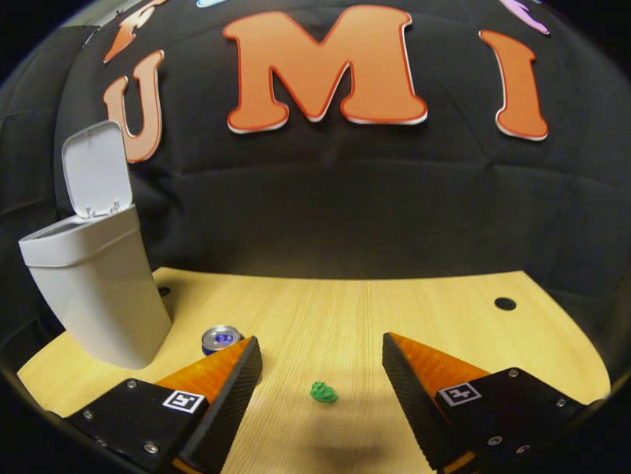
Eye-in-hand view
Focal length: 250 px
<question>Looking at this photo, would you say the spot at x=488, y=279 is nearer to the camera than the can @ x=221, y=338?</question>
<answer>No</answer>
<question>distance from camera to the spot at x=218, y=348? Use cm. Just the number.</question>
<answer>24.3</answer>
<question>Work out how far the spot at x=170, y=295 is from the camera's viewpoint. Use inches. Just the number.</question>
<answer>21.3</answer>
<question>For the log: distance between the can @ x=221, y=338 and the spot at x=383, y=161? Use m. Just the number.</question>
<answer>0.402</answer>
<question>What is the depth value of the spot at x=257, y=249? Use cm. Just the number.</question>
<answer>56.3</answer>
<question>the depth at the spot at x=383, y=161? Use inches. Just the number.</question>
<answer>15.9</answer>
